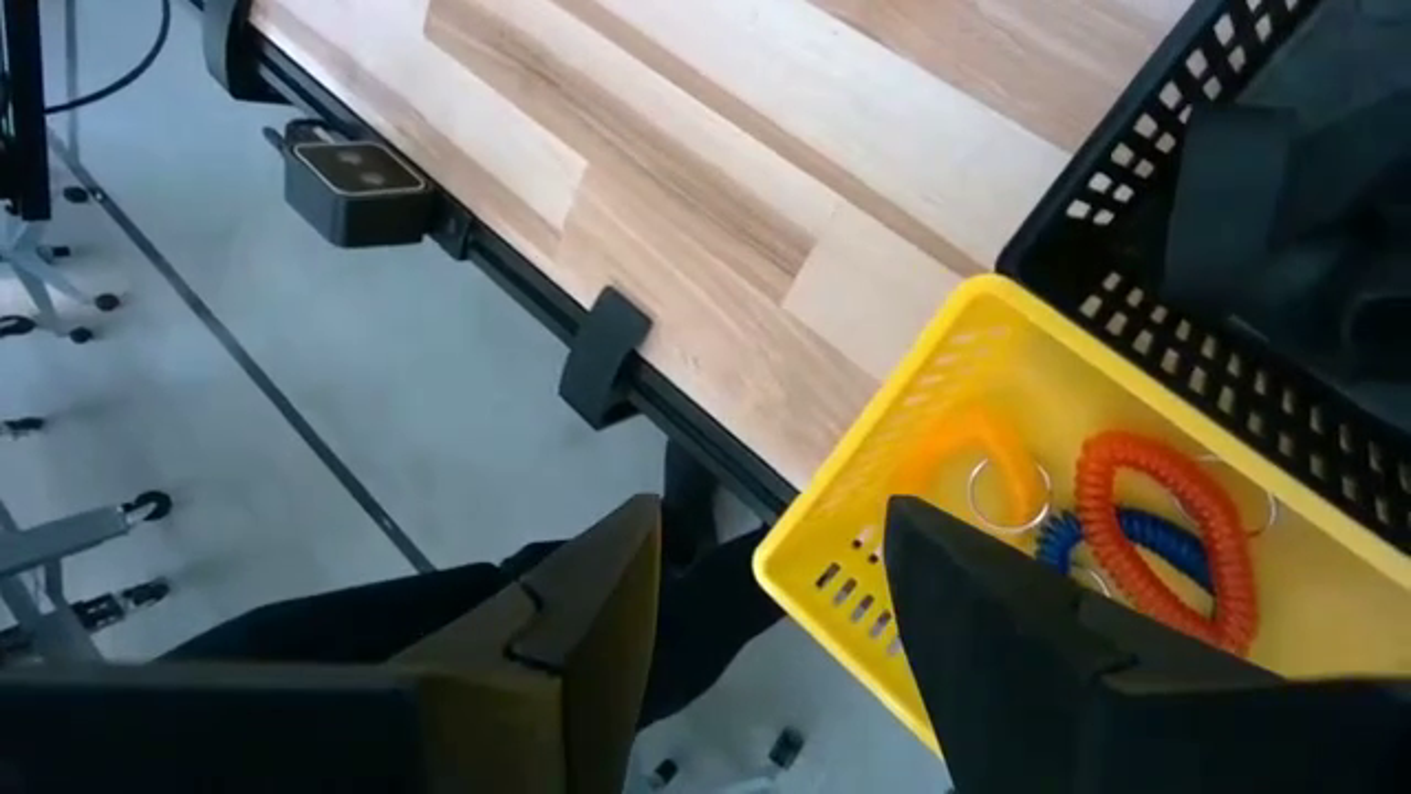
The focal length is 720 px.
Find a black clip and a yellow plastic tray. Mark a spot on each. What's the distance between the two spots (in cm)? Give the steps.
Black clip: pixel (600, 365), depth ≈ 29.9 cm
Yellow plastic tray: pixel (1002, 356), depth ≈ 21.3 cm
Gap across the image ≈ 13.2 cm
Depth gap = 29.9 − 21.3 = 8.6 cm
Total distance = √(gap across the image² + depth gap²) = √(13.2² + 8.6²) = 15.8 cm
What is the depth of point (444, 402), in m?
1.757
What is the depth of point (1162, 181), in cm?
17.9
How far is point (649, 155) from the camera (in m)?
0.271
